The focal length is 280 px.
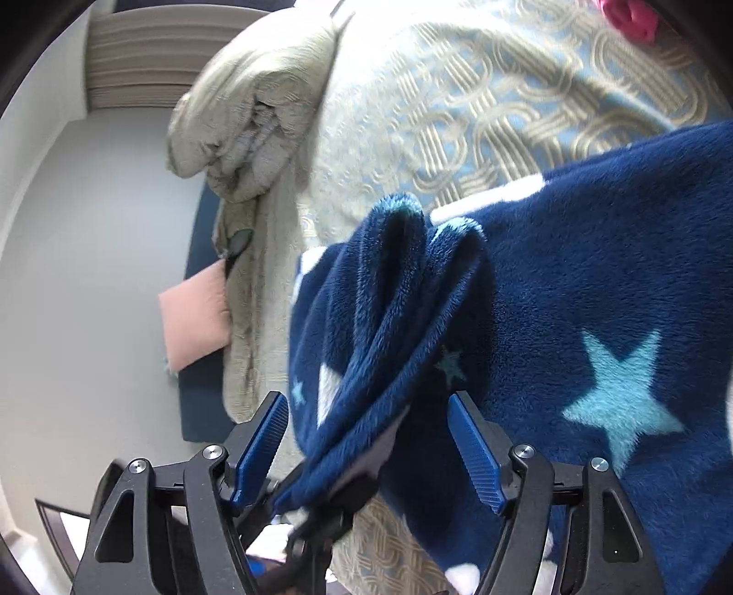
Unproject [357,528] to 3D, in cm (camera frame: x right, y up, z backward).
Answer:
(-1.3, -24.2, -25.5)

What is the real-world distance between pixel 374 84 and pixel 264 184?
58.6 centimetres

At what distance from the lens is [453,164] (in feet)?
0.589

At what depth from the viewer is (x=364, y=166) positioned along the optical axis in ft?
0.967

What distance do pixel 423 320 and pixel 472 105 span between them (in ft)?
0.583

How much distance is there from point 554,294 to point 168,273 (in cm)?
139.4

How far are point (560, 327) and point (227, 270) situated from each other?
44.14 inches

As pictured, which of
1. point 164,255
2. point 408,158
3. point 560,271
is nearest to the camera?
point 560,271

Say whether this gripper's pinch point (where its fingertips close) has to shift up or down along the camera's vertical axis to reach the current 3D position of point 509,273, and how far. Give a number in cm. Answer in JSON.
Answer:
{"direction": "up", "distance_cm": 5.6}

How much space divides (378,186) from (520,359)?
22.6 cm

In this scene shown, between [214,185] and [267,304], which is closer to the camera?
[267,304]

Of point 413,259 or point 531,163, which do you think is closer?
point 413,259

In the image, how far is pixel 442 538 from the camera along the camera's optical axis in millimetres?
127

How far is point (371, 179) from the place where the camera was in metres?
0.281

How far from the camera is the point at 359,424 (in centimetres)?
9.9

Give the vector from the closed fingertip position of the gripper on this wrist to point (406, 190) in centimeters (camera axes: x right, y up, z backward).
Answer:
(3.2, 14.6, -10.0)

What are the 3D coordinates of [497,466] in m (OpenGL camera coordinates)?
(0.037, -0.043, -0.067)

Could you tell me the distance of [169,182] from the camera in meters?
1.073

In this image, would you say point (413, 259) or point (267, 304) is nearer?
point (413, 259)

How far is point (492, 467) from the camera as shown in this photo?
68mm

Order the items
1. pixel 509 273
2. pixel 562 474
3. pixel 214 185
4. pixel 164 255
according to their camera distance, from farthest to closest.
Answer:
pixel 164 255, pixel 214 185, pixel 509 273, pixel 562 474

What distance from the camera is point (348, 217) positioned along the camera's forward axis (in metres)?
0.323

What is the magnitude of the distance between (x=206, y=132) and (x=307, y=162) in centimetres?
33.8

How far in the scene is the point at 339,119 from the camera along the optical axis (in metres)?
0.376

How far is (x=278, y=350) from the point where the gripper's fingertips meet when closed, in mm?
468

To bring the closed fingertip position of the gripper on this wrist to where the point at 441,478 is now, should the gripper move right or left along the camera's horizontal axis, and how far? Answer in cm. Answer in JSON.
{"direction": "right", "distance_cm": 4.1}

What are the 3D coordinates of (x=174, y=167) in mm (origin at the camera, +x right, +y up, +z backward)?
(-580, 445, -611)
